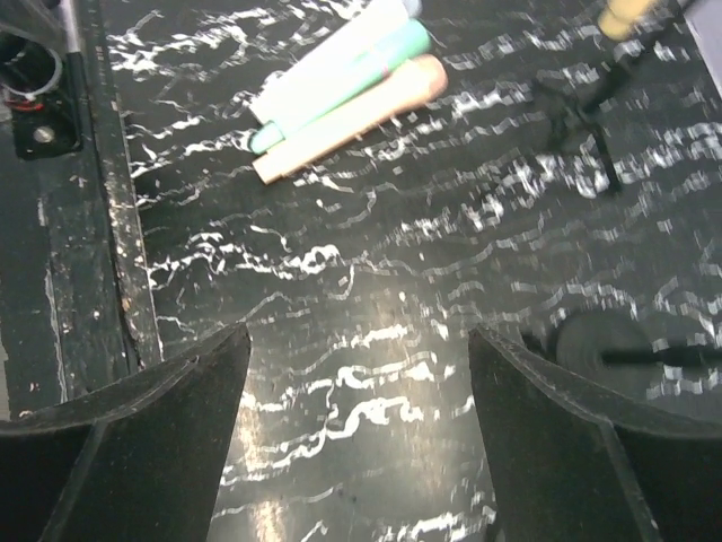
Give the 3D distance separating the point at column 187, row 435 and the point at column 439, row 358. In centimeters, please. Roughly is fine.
About 39 centimeters.
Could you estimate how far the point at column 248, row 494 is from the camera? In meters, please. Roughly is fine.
About 0.43 meters.
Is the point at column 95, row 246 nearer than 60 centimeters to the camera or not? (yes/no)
Yes.
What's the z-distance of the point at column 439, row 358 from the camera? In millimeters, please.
About 460 millimeters.
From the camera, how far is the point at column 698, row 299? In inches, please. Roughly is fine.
About 19 inches.
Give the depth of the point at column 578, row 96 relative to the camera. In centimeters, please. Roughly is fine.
About 53 centimeters.
